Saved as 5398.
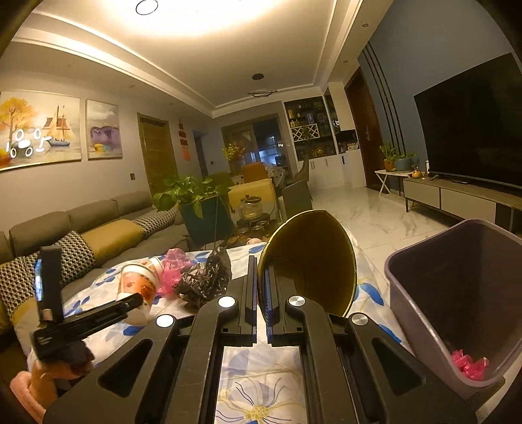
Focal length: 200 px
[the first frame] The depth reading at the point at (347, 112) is 3.77 m.
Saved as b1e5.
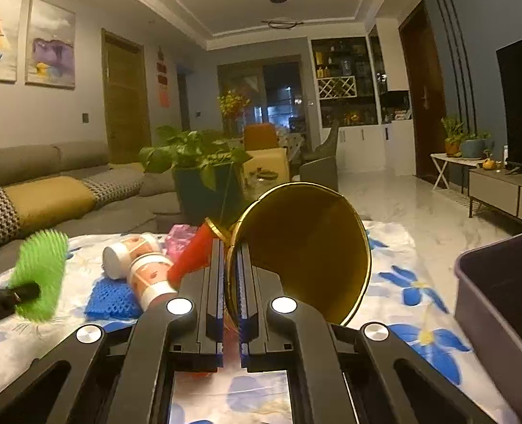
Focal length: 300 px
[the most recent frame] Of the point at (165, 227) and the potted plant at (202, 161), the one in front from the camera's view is the potted plant at (202, 161).
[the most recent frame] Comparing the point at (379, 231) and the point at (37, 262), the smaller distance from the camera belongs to the point at (37, 262).
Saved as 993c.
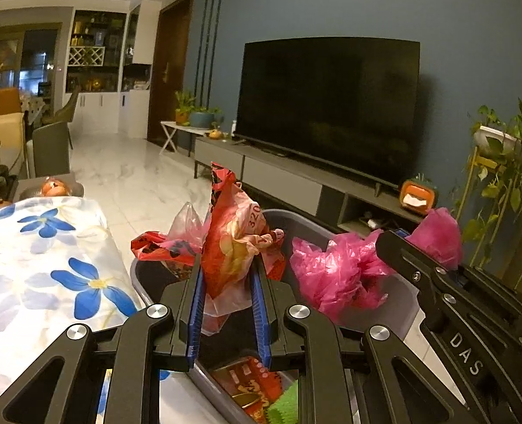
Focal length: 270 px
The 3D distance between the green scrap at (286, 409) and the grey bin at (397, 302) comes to 0.19 m.
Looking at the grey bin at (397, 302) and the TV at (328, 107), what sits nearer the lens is the grey bin.
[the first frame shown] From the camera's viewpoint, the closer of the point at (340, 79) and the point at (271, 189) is the point at (271, 189).
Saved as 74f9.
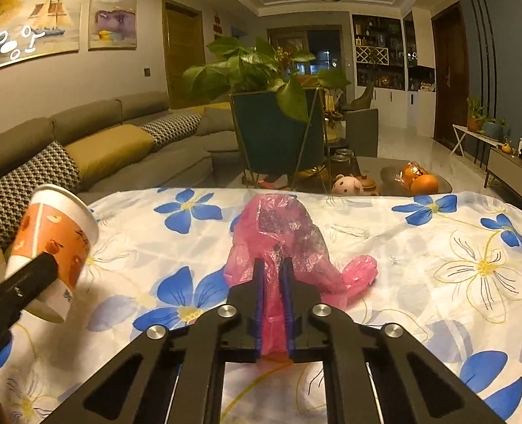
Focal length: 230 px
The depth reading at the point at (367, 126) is 1.67 m.
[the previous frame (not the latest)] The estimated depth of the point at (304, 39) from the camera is 1.54 m.
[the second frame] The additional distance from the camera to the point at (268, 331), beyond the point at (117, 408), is 0.03 m.
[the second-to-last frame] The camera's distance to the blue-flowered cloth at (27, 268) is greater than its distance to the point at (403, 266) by 0.07 m.
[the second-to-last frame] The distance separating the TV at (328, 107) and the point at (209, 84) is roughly 1.65 m.
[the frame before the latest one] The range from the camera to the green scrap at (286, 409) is 0.27 m.
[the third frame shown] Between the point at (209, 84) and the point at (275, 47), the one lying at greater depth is the point at (209, 84).
